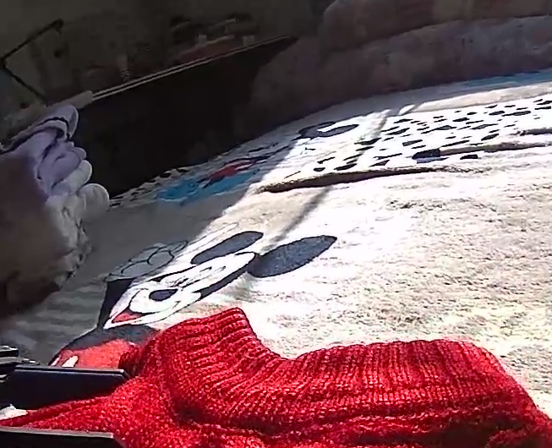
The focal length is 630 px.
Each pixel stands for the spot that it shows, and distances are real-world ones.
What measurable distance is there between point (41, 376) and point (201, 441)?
104 millimetres

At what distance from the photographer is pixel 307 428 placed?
154mm

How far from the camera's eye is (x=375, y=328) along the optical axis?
29.4cm

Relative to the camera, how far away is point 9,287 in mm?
580

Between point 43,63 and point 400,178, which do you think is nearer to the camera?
point 400,178

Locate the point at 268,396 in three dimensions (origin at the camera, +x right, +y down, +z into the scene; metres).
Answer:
(-0.002, 0.048, 0.171)

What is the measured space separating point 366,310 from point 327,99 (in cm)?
113.4

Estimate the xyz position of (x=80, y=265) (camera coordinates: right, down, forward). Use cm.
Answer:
(-20.5, 3.9, 64.1)

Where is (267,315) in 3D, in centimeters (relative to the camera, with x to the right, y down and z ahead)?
(-0.5, 5.1, 35.0)

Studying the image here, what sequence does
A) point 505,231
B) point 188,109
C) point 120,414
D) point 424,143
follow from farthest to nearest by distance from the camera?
1. point 188,109
2. point 424,143
3. point 505,231
4. point 120,414

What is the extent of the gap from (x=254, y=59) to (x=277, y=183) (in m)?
1.230

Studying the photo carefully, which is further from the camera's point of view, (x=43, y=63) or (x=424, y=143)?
(x=43, y=63)

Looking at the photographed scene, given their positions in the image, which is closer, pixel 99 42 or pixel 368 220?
pixel 368 220

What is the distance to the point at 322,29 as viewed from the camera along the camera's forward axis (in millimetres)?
1503

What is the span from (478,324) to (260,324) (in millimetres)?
121

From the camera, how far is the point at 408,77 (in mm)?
1231

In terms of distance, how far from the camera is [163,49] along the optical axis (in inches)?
86.01

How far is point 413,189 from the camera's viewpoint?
0.501 metres

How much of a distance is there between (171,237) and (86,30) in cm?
162.9

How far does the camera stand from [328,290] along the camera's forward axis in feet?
1.156

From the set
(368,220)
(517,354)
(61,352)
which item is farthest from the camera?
(368,220)

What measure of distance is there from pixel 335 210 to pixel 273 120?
106.2cm

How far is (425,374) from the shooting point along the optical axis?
0.527 feet
